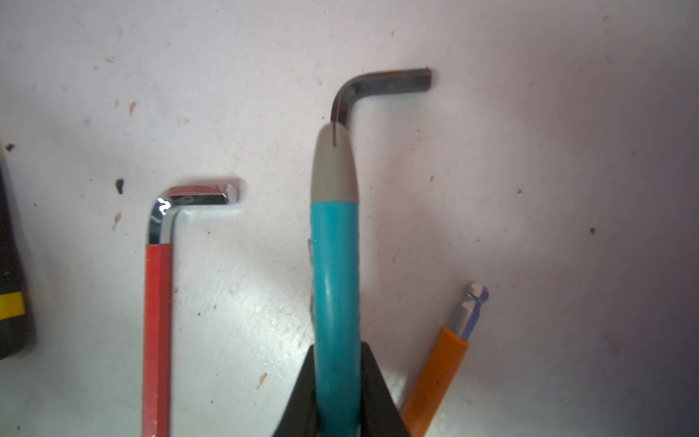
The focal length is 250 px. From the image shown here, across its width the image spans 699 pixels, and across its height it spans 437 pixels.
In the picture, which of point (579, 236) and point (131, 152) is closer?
point (579, 236)

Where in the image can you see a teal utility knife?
[335,265]

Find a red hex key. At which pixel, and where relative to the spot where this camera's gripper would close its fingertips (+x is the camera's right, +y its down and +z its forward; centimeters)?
(157,321), offset (-9.3, 0.1, 3.4)

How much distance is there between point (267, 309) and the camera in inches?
4.91

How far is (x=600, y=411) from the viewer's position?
9.7 cm

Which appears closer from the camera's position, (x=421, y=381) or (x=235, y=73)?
(x=421, y=381)

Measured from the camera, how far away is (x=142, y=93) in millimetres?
145

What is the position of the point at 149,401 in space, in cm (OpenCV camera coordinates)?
(-9.7, 9.1, 12.8)

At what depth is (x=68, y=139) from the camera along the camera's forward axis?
15.6 cm

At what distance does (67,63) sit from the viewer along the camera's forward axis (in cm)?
15.8

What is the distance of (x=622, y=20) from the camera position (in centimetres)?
9.9

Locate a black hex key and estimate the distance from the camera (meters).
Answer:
(378, 81), 0.113 meters

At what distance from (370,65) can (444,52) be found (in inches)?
1.34

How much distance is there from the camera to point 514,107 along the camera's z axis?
0.106m

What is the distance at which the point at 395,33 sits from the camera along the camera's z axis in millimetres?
117

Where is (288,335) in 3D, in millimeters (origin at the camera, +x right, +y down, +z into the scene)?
(-23, 55, 122)

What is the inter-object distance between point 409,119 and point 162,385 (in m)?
0.180

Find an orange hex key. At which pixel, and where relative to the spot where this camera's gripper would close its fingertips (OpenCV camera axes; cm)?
[435,378], offset (4.3, 1.2, 0.8)

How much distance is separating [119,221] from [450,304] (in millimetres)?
186

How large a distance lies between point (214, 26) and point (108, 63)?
75mm
